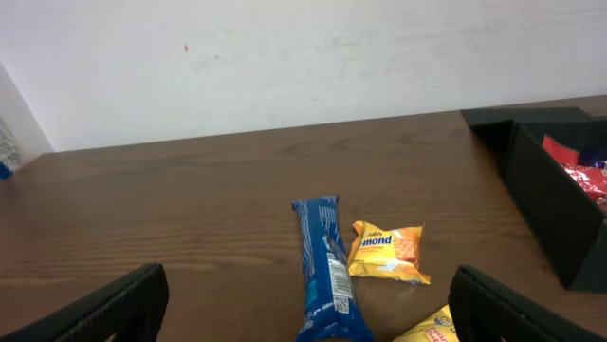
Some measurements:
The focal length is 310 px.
Direction to move the gripper sideways, away from the barcode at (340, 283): left.
To get to the spot where the barcode at (340, 283) is, the dark blue Cadbury packet at (334, 319) should go, by the camera's axes, 0.6 centimetres right, 2.0 centimetres up and 1.8 centimetres forward.
